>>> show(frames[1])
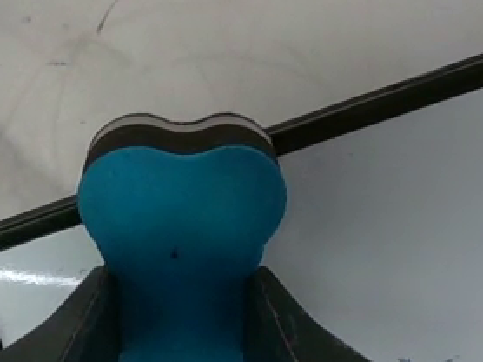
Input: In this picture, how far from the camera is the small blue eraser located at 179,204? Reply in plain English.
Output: 12.8 cm from the camera.
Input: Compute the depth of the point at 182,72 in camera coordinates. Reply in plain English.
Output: It's 30.7 cm away.
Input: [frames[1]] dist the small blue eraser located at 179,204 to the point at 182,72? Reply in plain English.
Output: ~18.8 cm
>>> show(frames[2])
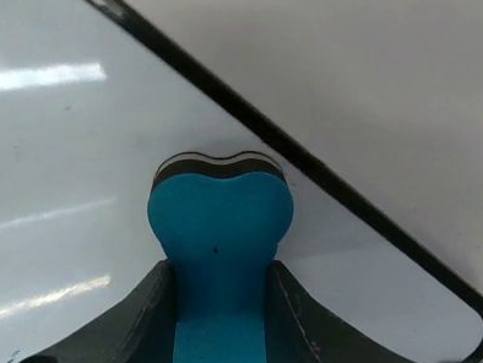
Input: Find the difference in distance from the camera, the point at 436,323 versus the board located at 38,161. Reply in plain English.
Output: 3.7 cm farther.
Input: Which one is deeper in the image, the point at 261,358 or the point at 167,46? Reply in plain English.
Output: The point at 261,358 is farther.
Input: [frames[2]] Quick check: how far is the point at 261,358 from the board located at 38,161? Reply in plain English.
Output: Approximately 9.2 cm.
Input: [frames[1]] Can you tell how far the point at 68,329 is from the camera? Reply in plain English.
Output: 10.1 cm or so.
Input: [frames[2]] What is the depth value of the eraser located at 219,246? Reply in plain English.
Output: Around 13.1 cm.
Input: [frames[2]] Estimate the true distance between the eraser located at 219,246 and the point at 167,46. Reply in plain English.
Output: About 5.6 cm apart.
